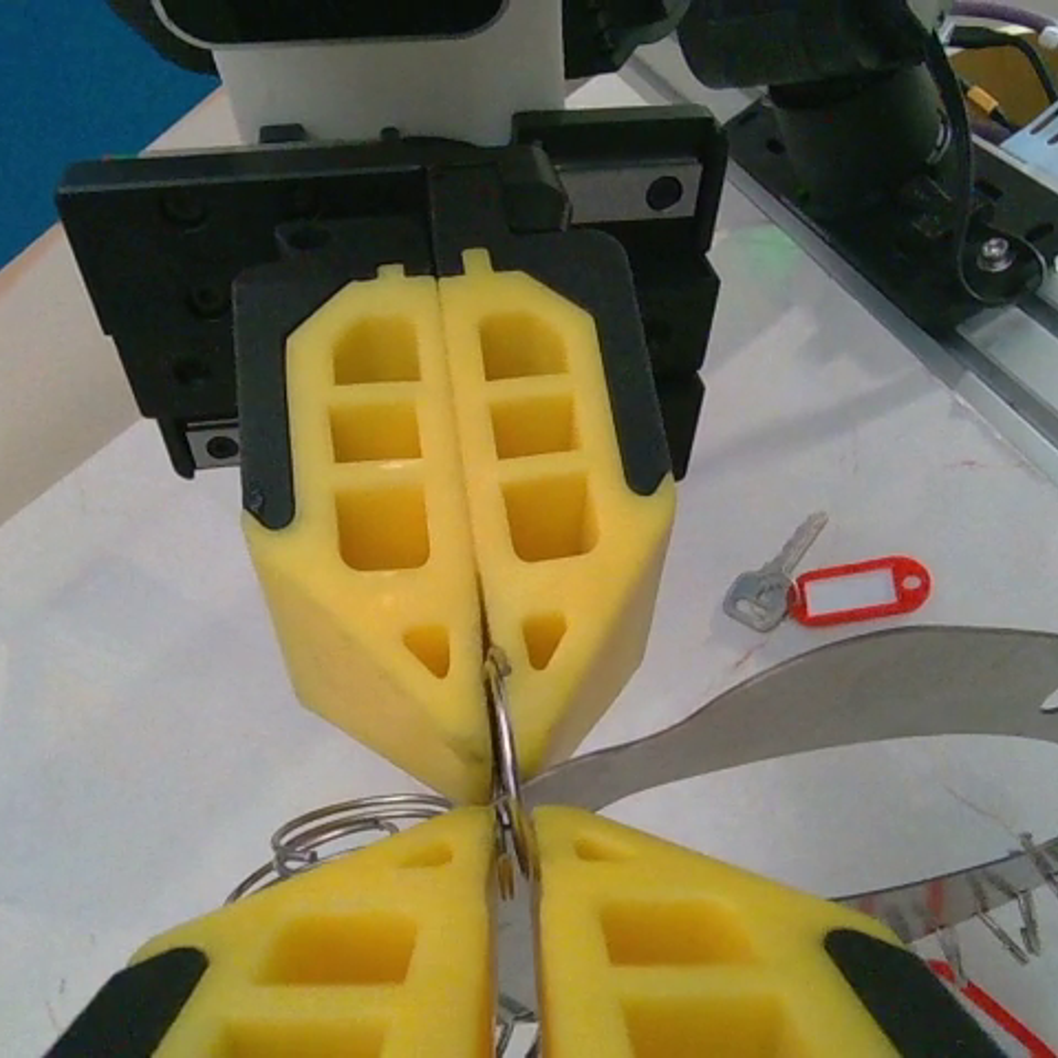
Could you work out the distance between the red tag at pixel (907,585) and the key at pixel (754,600)?
Around 0.053 m
What depth would a depth sensor at the camera report for the key?
Around 0.328 m
What is the depth value of the red tag at pixel (907,585)?
Around 0.301 m
So how long's the red tag at pixel (907,585)?
Around 0.046 m
